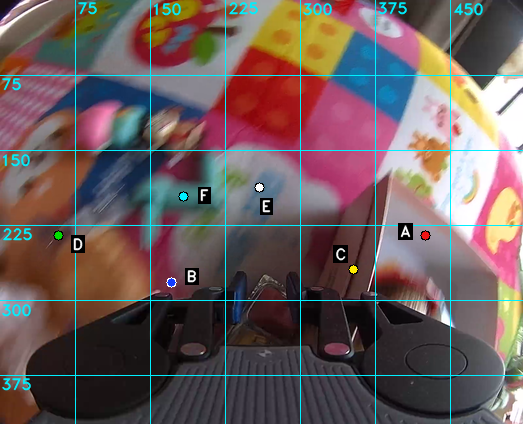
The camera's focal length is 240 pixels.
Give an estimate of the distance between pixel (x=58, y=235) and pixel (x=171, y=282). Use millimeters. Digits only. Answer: 100
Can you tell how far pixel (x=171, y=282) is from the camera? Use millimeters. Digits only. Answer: 154
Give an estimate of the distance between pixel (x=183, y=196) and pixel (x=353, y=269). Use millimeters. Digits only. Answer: 124
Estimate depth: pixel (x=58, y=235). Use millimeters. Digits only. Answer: 136
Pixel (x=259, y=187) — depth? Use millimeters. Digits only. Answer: 207
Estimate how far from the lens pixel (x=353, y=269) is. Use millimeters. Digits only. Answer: 141
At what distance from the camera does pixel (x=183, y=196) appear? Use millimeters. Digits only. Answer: 165
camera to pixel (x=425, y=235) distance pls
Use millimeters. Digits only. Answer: 188
